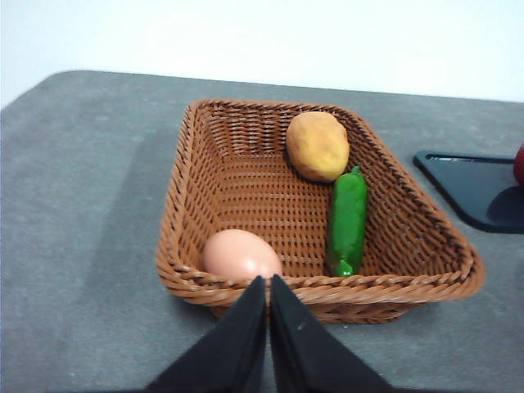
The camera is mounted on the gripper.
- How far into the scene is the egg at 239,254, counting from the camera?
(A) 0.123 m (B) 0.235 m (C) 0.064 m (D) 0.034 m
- (B) 0.235 m
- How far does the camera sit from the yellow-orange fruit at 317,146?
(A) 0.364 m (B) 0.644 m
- (A) 0.364 m
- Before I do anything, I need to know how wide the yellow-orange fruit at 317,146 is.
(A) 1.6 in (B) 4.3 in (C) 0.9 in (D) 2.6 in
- (D) 2.6 in
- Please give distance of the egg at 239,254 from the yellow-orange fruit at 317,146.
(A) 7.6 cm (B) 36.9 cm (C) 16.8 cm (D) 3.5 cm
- (C) 16.8 cm
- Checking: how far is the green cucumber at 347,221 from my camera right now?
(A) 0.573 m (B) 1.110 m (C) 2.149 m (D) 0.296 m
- (D) 0.296 m
